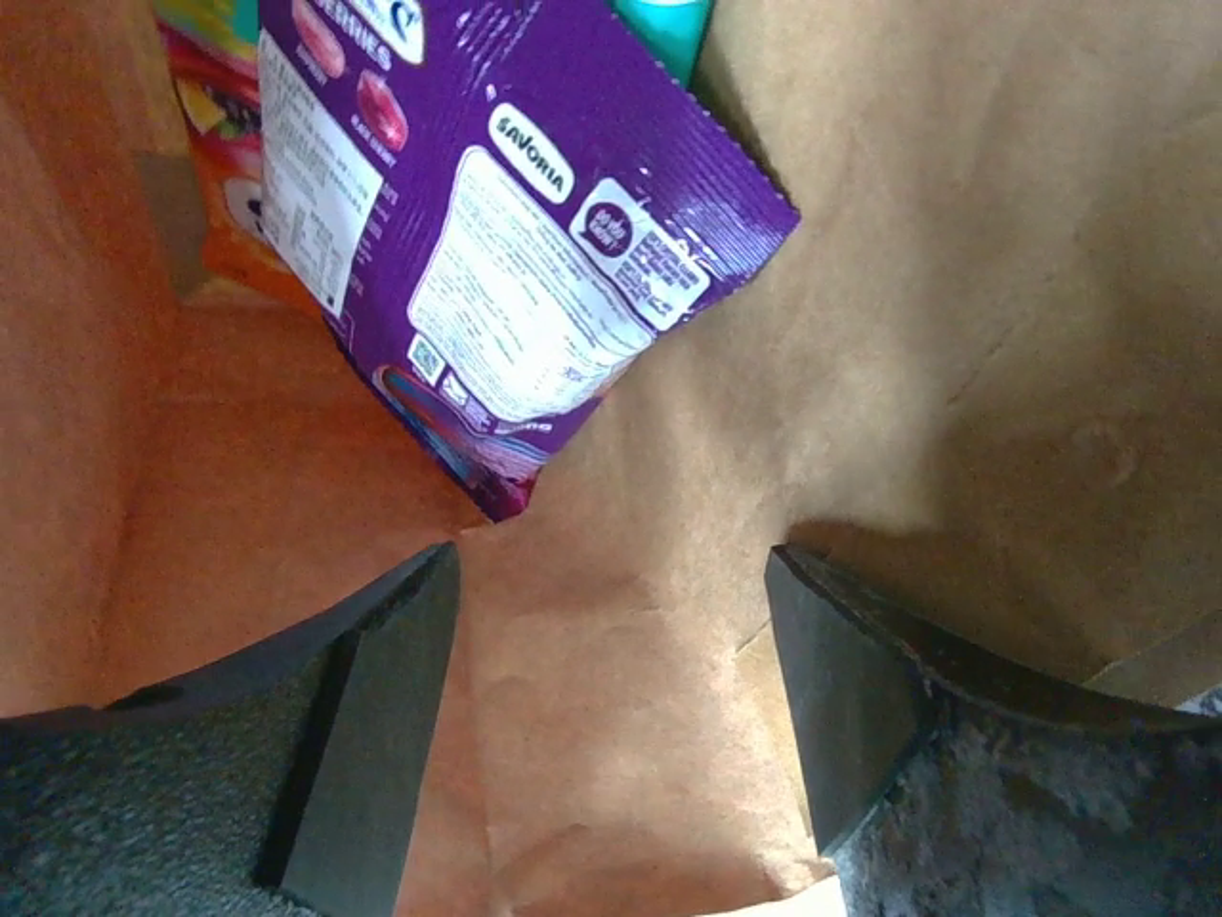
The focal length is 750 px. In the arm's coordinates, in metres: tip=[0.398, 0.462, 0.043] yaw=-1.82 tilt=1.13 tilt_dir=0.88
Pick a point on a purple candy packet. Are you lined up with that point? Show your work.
Purple candy packet: at (516, 230)
Spot straight below the gripper: (745, 521)
Gap right in the image ≈ -0.056 m
Gap up in the image ≈ 0.055 m
Image right, in the arm's axes = (cos(yaw), sin(yaw)) = (cos(-1.82), sin(-1.82)) = (-0.247, -0.969)
Image up, in the arm's axes = (-sin(yaw), cos(yaw)) = (0.969, -0.247)
Move = gap right * image right + gap up * image up = -0.056 * (-0.247, -0.969) + 0.055 * (0.969, -0.247) = (0.067, 0.041) m
New position = tip + move = (0.398, 0.462) + (0.067, 0.041) = (0.465, 0.503) m
Length of the move = sqrt(0.067^2 + 0.041^2) = 0.079 m
Lined up (within 0.02 m)? 0.079 >= 0.02, so no
